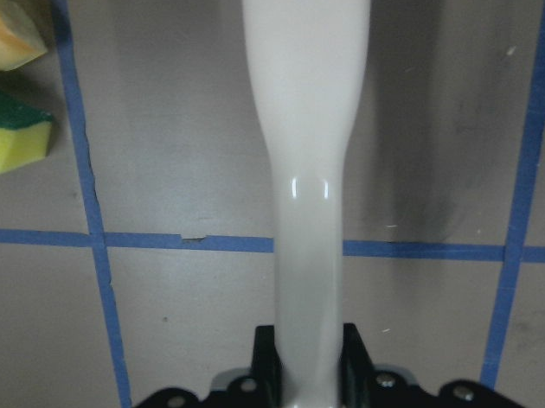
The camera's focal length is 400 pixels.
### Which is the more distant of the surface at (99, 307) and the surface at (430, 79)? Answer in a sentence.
Of the surface at (99, 307) and the surface at (430, 79), the one sitting further away is the surface at (99, 307).

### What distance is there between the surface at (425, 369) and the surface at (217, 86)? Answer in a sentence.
The estimated distance from the surface at (217, 86) to the surface at (425, 369) is 212 millimeters.

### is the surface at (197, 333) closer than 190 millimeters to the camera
No

